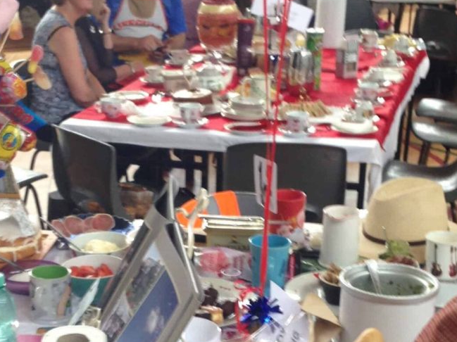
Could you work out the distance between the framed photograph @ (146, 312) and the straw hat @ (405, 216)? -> 82cm
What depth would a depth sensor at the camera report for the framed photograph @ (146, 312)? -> 202cm
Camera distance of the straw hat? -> 263cm
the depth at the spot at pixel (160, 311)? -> 198cm
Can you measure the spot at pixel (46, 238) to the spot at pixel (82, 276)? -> 37cm
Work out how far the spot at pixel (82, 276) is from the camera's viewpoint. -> 251cm
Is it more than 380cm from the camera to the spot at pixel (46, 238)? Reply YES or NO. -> NO
